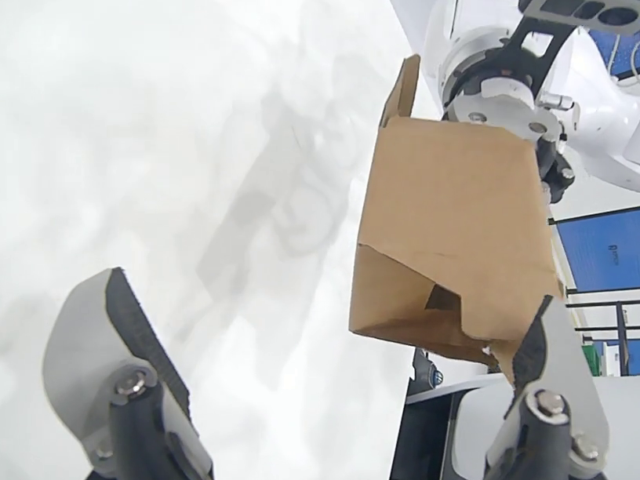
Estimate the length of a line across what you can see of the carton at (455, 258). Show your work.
True size ~ 12.2 cm
Edges: (428, 351), (494, 128)
Size in pixels = sqrt((494 - 428)**2 + (351 - 128)**2) = 233 px
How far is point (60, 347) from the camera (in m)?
0.08
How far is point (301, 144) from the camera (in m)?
0.35
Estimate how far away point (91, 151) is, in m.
0.20
